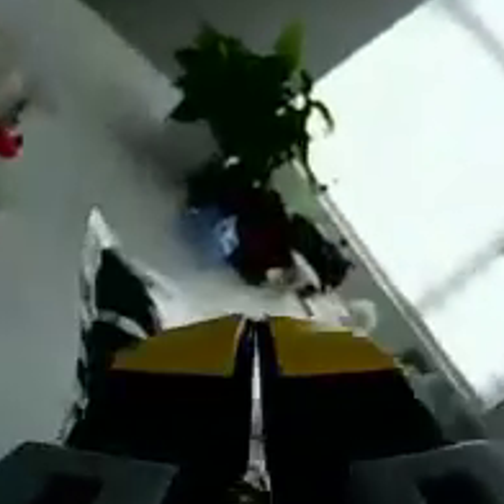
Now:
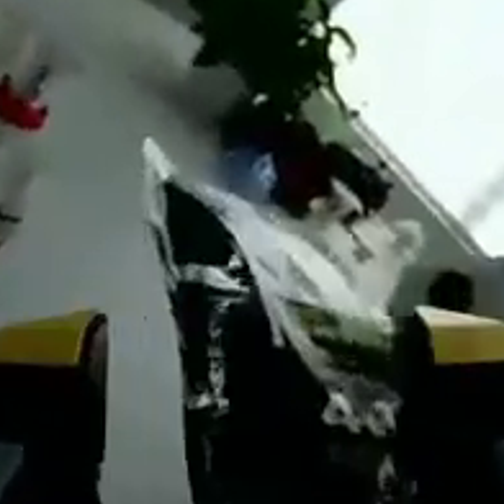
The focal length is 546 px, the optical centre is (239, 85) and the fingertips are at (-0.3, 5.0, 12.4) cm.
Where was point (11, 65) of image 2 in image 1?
out of view
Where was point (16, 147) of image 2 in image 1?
out of view
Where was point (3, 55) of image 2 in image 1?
out of view
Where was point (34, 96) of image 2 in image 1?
[12, 124]
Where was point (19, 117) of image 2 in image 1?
out of view
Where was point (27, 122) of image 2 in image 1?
[0, 148]
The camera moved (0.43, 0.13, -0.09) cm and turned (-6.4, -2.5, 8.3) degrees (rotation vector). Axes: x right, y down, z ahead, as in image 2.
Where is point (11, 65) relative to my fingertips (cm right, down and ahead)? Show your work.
Same point in image 1: out of view, so can't triangulate
Depth: about 30.2 cm
Right of the camera: about -13.5 cm
Down from the camera: about -1.1 cm
From the fingertips = (right, down, depth) - fingertips = (-13.5, -1.1, 30.2) - (-0.3, 5.0, 12.4) = (-13.2, -6.1, 17.8) cm
Between the fingers? no
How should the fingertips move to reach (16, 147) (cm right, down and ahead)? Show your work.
Same point in image 1: out of view, so can't triangulate
Depth: about 32.4 cm
Right of the camera: about -14.2 cm
Down from the camera: about 4.0 cm
From the fingertips = (right, down, depth) - fingertips = (-14.2, 4.0, 32.4) - (-0.3, 5.0, 12.4) = (-13.9, -1.0, 20.0) cm
Between the fingers? no
